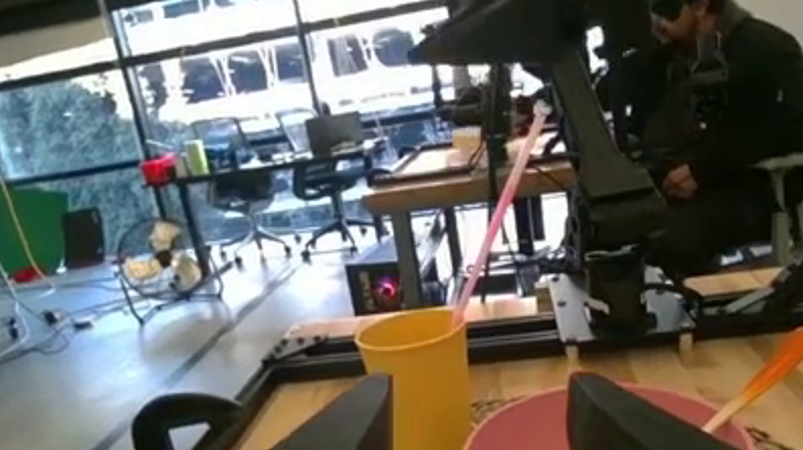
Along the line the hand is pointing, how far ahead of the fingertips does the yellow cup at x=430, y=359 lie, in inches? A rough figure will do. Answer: approximately 12 inches
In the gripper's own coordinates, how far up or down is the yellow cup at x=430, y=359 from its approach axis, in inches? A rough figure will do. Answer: 5 inches down
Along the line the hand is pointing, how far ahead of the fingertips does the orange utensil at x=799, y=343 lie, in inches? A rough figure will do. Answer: approximately 9 inches
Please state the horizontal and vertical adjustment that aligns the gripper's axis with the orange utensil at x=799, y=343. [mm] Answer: 197 millimeters right, 95 millimeters down
